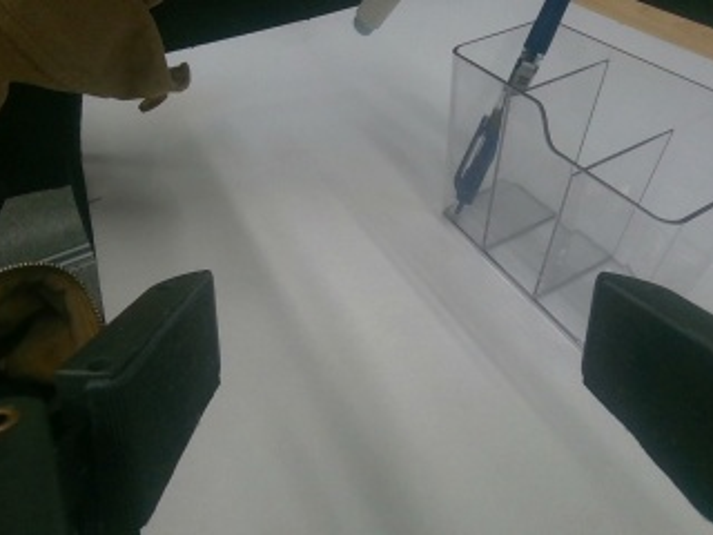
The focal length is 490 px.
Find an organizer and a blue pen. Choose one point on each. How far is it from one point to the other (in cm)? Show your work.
Organizer: at (633, 161), depth ~ 20.7 cm
Blue pen: at (484, 148), depth ~ 23.2 cm
Difference in the image plane ~ 5.9 cm
Depth difference = 23.2 - 20.7 = 2.5 cm
Total distance = sqrt(difference in the image plane**2 + depth difference**2) = sqrt(5.9**2 + 2.5**2) = 6.4 cm
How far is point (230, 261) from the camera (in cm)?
28.8
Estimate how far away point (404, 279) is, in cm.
26.8
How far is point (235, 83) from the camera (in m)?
0.440
